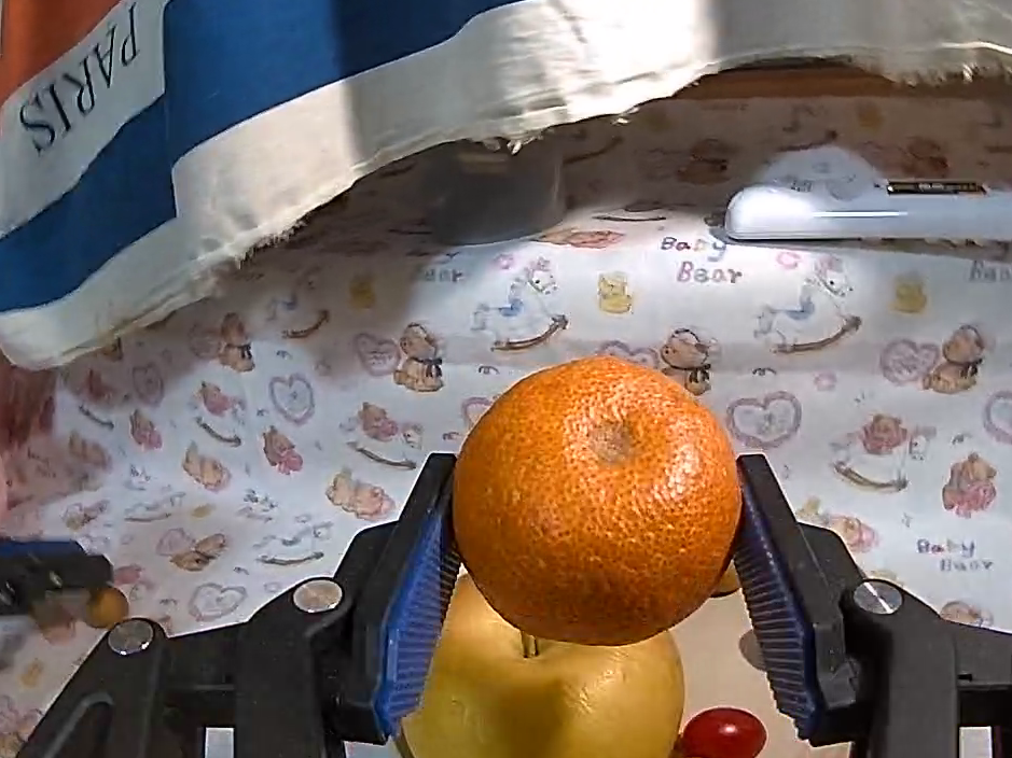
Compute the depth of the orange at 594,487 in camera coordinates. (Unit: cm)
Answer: 9.5 centimeters
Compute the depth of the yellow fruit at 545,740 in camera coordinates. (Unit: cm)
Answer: 14.2 centimeters
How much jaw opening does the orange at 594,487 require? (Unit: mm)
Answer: 46 millimeters
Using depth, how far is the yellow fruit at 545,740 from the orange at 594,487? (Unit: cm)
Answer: 9.9 centimeters
